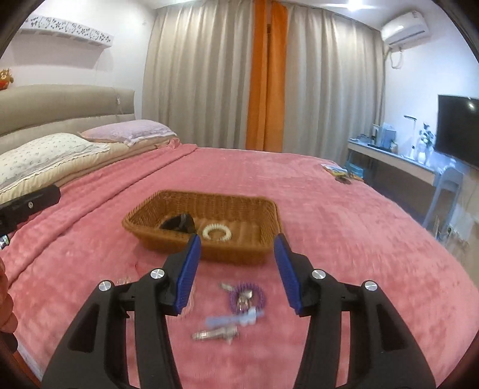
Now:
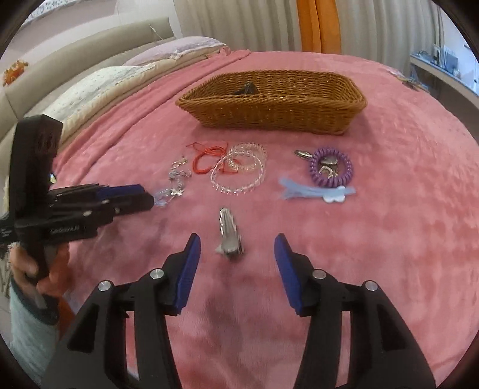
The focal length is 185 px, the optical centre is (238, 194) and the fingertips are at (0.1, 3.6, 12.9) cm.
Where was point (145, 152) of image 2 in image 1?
[92, 258]
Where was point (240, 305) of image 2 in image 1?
out of view
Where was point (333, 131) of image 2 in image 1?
[252, 263]
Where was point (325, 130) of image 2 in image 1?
[246, 262]
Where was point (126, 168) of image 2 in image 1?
[77, 270]
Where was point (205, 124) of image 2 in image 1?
[145, 244]
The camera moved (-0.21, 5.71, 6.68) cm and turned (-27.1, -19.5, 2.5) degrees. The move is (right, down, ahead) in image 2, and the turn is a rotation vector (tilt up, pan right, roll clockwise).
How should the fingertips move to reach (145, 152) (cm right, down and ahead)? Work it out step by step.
Match in image 1: (92, 258)
Lens distortion: too large to triangulate
Estimated depth ≈ 28.9 cm
Right of the camera ≈ -16.4 cm
Down from the camera ≈ -7.3 cm
From the fingertips = (right, down, depth) - fingertips = (-16.4, -7.3, 28.9) - (0.1, 3.6, 12.9) = (-16.5, -10.9, 16.0) cm
Between the fingers? no
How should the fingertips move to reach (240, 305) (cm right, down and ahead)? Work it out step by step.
Match in image 1: out of view, so can't triangulate
Estimated depth ≈ 11.4 cm
Right of the camera ≈ 0.1 cm
Down from the camera ≈ 7.9 cm
From the fingertips = (right, down, depth) - fingertips = (0.1, 7.9, 11.4) - (0.1, 3.6, 12.9) = (0.0, 4.3, -1.5) cm
Between the fingers? no
